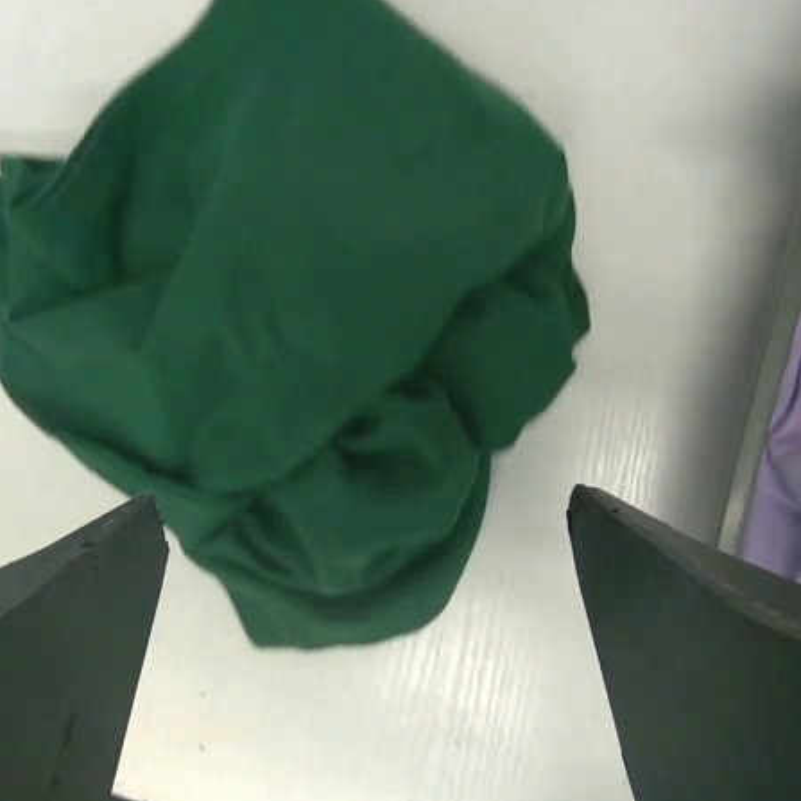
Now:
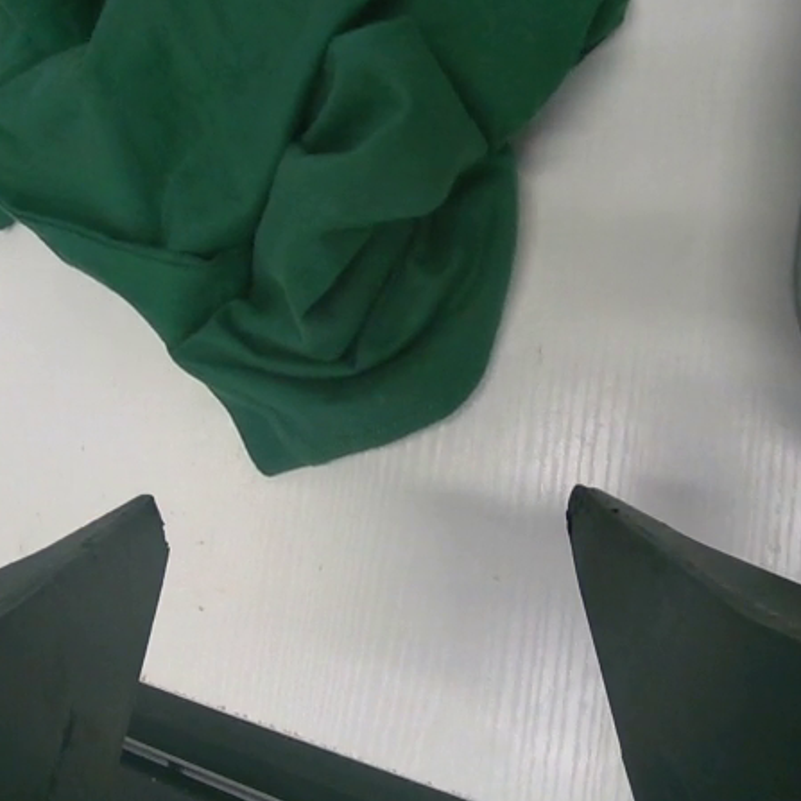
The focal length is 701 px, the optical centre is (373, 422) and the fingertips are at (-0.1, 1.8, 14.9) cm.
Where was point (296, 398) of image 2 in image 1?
[296, 605]
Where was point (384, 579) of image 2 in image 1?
[357, 743]
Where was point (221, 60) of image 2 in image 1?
[269, 361]
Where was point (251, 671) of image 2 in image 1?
out of view
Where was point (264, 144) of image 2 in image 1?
[305, 442]
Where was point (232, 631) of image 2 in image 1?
[229, 769]
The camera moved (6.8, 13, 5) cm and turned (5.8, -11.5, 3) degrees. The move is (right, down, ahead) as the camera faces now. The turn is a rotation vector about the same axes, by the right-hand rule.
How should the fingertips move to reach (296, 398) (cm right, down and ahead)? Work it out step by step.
Match in image 1: (296, 605)
Lens distortion: small
Corrected for the turn = (296, 605) rotated by (-5.8, 11.5, -3) degrees = (449, 683)
Disparity in y = 683 - 398 = 285 px
Pixels from centre = 683 - 422 = 261 px
Depth = (focal length * move down - pixels from centre * move ahead) / disparity = (701 * 13 - 261 * 5) / 285 = (9113 - 1305) / 285 = 7808 / 285 = 27.4 cm
Right of the camera = (x - centre x) * depth / focal length = (296 - 373) * 27.4 / 701 = -3.0 cm
Down from the camera = (y - centre y) * depth / focal length = (398 - 422) * 27.4 / 701 = -0.9 cm
From the fingertips = (right, down, depth) - fingertips = (-3.0, -0.9, 27.4) - (-0.1, 1.8, 14.9) = (-2.9, -2.7, 12.5) cm
If I closed now, would that point be between the fingertips? no
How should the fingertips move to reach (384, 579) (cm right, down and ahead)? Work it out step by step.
Match in image 1: (357, 743)
Lens distortion: small
Corrected for the turn = (357, 743) rotated by (-5.8, 11.5, -3) degrees = (522, 837)
Disparity in y = 837 - 579 = 258 px
Pixels from centre = 837 - 422 = 415 px
Depth = (focal length * move down - pixels from centre * move ahead) / disparity = (701 * 13 - 415 * 5) / 258 = (9113 - 2075) / 258 = 7038 / 258 = 27.3 cm
Right of the camera = (x - centre x) * depth / focal length = (384 - 373) * 27.3 / 701 = 0.4 cm
Down from the camera = (y - centre y) * depth / focal length = (579 - 422) * 27.3 / 701 = 6.1 cm
From the fingertips = (right, down, depth) - fingertips = (0.4, 6.1, 27.3) - (-0.1, 1.8, 14.9) = (0.5, 4.3, 12.4) cm
If I closed now, would that point be between the fingertips? no
